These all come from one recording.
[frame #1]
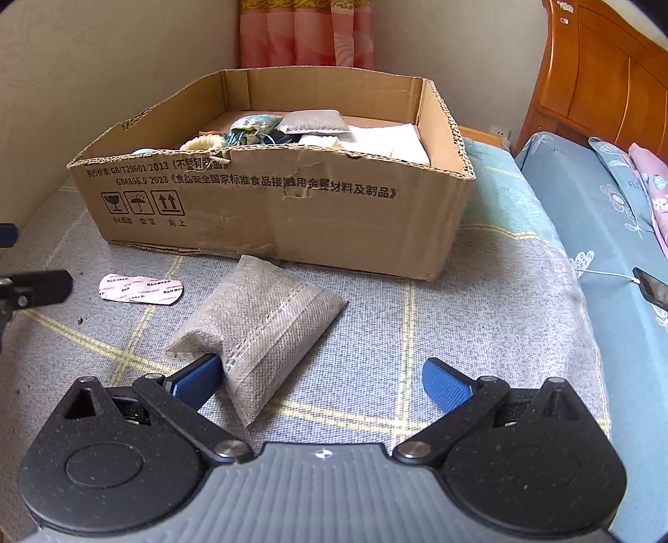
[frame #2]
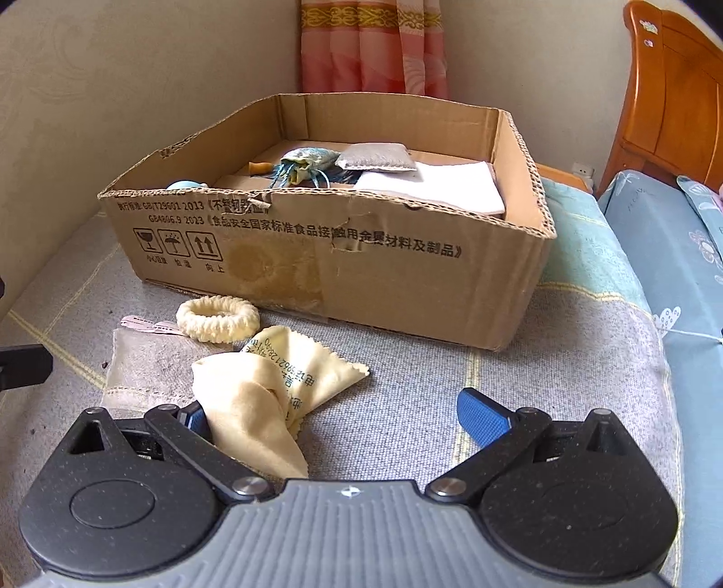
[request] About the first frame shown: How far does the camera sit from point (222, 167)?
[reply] Around 139 mm
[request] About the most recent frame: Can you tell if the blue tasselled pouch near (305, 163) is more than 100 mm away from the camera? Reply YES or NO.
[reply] YES
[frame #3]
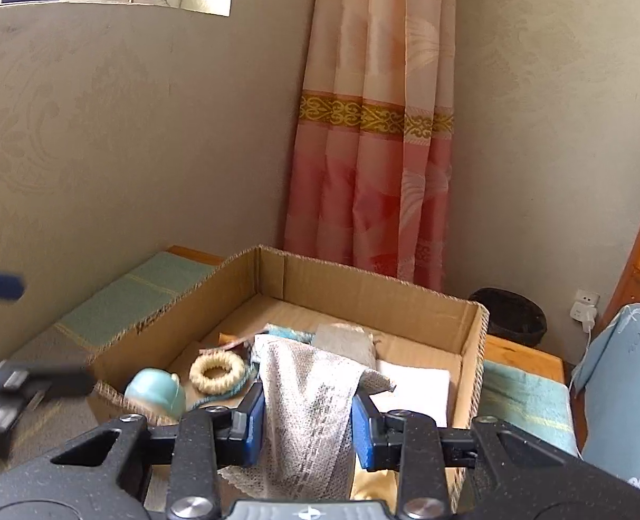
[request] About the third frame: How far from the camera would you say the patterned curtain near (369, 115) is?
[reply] Around 757 mm
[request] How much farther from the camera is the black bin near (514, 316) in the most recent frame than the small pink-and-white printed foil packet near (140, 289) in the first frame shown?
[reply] 926 mm
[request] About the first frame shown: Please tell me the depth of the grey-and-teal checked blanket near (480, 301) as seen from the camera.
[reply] Around 179 mm
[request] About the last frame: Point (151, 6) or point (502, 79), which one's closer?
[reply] Point (151, 6)
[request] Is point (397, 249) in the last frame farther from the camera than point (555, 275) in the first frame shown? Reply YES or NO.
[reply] YES
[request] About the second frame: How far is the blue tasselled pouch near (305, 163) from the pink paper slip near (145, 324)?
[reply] Around 164 mm
